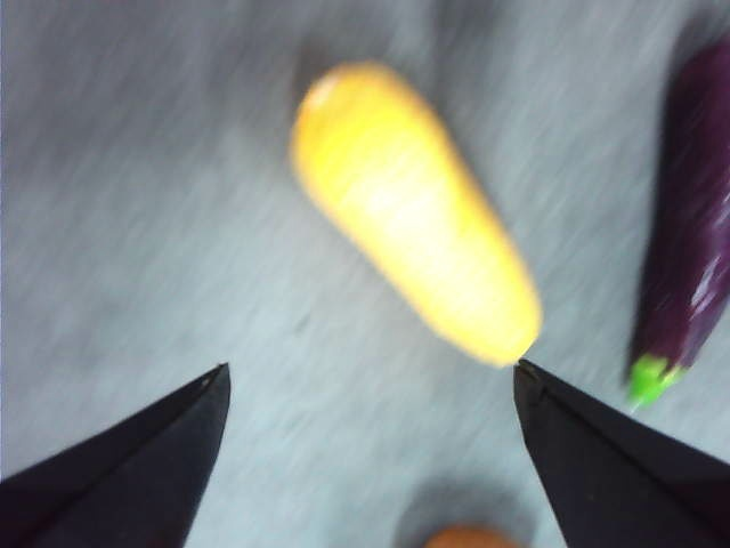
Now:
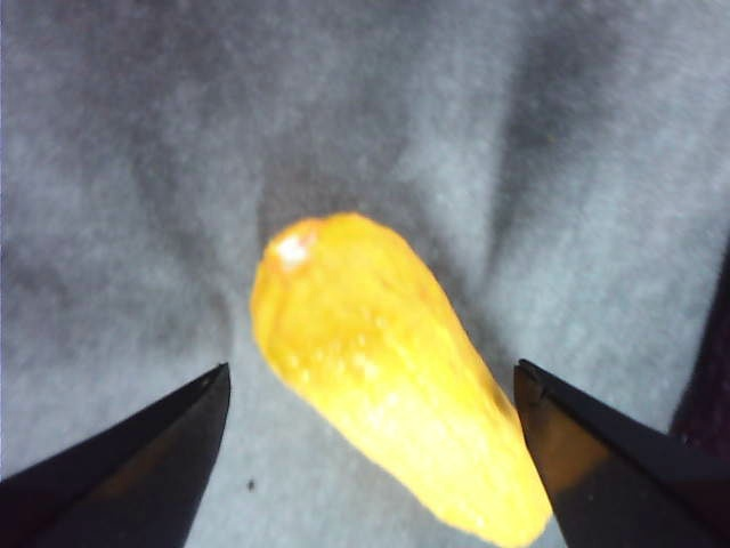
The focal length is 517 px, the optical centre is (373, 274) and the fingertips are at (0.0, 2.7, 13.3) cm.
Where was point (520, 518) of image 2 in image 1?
[511, 323]
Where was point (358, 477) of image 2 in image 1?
[385, 323]
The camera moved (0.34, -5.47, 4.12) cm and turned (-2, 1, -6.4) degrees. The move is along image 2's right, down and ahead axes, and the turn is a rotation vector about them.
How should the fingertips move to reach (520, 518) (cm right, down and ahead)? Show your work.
Same point in image 1: (511, 323)
Lens distortion: small
Corrected for the turn = (511, 323) rotated by (2, -1, 6.4) degrees = (496, 319)
Shift in y = 319 - 518 = -199 px
Pixels from centre = 319 - 274 = 45 px
Depth = (focal length * move down - pixels from centre * move ahead) / shift = (517 * (-5.47) - 45 * 4.12) / (-199) = (-2827.99 - 185.4) / (-199) = -3013.39 / (-199) = 15.1 cm
Right of the camera = (x - centre x) * depth / focal length = (520 - 373) * 15.1 / 517 = 4.3 cm
Down from the camera = (y - centre y) * depth / focal length = (518 - 274) * 15.1 / 517 = 7.1 cm
Offset = (right, down, depth) - fingertips = (4.3, 7.1, 15.1) - (0.0, 2.7, 13.3) = (4.3, 4.4, 1.8) cm
Would the fingertips close on that exact spot? no
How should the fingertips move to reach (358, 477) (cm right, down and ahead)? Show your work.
Same point in image 1: (385, 323)
Lens distortion: small
Corrected for the turn = (385, 323) rotated by (2, -1, 6.4) degrees = (371, 305)
Shift in y = 305 - 477 = -172 px
Pixels from centre = 305 - 274 = 31 px
Depth = (focal length * move down - pixels from centre * move ahead) / shift = (517 * (-5.47) - 31 * 4.12) / (-172) = (-2827.99 - 127.72) / (-172) = -2955.71 / (-172) = 17.2 cm
Right of the camera = (x - centre x) * depth / focal length = (358 - 373) * 17.2 / 517 = -0.5 cm
Down from the camera = (y - centre y) * depth / focal length = (477 - 274) * 17.2 / 517 = 6.8 cm
Offset = (right, down, depth) - fingertips = (-0.5, 6.8, 17.2) - (0.0, 2.7, 13.3) = (-0.5, 4.1, 3.9) cm
Would the fingertips close on that exact spot? no
